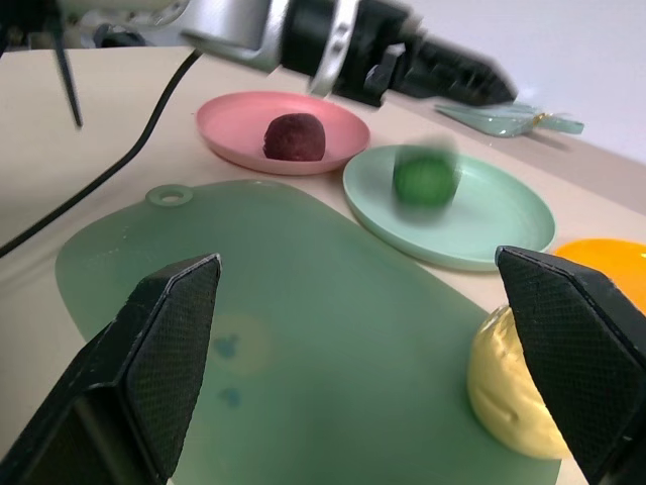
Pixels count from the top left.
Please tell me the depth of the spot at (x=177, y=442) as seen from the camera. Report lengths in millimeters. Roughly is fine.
72 mm.
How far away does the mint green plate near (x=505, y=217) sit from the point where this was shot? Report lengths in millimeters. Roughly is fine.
That's 372 mm.
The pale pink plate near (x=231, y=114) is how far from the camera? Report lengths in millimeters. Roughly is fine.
Looks like 474 mm.
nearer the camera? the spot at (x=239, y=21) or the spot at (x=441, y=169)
the spot at (x=239, y=21)
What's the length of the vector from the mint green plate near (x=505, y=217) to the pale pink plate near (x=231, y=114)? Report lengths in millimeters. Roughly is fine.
Around 323 mm.
